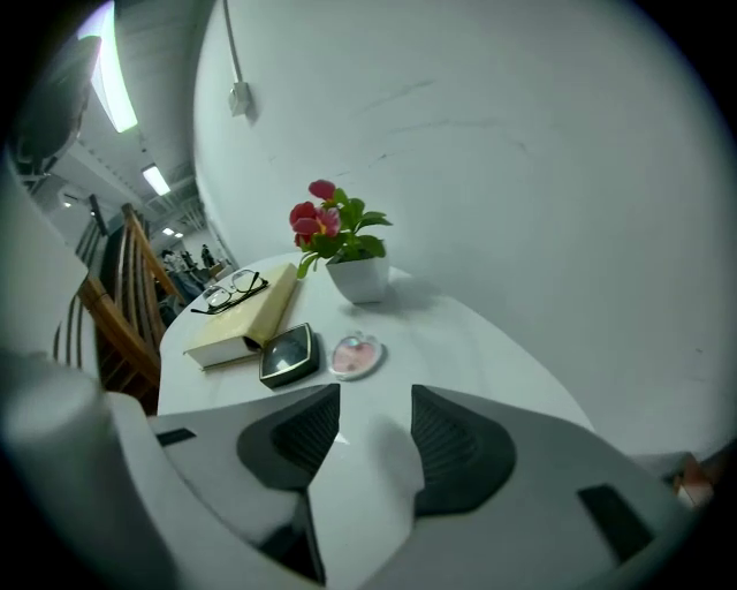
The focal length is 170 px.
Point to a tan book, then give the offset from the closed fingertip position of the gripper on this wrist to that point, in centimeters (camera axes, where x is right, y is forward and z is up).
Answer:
(249, 323), offset (-15.2, 9.4, 2.2)

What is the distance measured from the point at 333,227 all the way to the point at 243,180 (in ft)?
2.897

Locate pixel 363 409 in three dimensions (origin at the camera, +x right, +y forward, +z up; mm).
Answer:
(-6, 131, -91)

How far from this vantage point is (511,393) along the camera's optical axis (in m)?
0.104

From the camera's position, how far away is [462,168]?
0.173 m

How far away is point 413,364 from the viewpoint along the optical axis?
153 millimetres

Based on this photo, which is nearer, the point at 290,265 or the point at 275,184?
the point at 290,265

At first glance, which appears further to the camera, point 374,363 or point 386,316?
point 386,316

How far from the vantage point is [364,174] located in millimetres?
271

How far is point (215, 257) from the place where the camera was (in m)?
3.513

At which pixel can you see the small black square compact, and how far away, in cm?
[288,352], 17.8 cm

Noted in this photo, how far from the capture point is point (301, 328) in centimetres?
20.4

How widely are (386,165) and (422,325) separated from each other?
0.249 m

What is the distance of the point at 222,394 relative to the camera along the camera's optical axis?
17.0cm

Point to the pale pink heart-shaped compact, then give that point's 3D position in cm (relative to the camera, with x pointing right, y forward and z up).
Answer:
(356, 357), at (-1.4, 16.9, -5.8)

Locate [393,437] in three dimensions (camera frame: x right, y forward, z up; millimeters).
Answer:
(17, 107, -101)

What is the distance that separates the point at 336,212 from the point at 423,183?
0.483 ft

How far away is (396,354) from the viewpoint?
167 millimetres

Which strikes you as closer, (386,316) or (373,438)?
(373,438)

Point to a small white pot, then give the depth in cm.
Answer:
(358, 277), 21.3 cm

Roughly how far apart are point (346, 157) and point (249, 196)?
717mm
